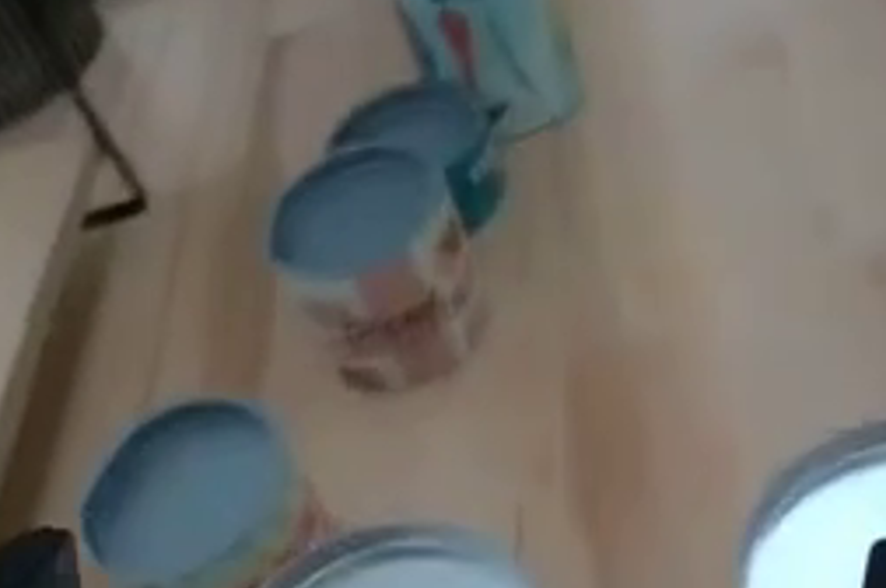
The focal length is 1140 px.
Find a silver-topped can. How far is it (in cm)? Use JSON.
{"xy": [425, 117], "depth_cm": 43.1}
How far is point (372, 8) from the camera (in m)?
0.562
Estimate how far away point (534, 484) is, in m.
0.348
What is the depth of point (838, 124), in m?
0.403
